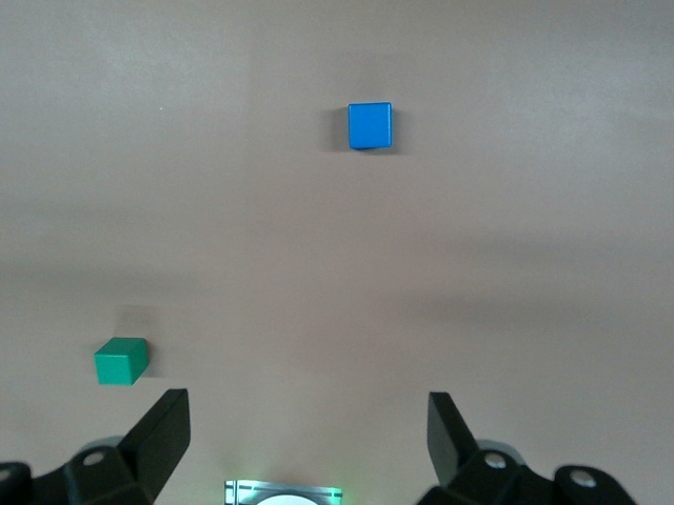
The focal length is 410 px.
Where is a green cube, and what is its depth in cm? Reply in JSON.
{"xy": [120, 360], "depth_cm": 56.0}
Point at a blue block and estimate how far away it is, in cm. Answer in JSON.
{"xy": [371, 120], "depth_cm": 46.4}
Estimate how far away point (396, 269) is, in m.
0.570
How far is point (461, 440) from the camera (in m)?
0.116
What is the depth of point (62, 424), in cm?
64.7
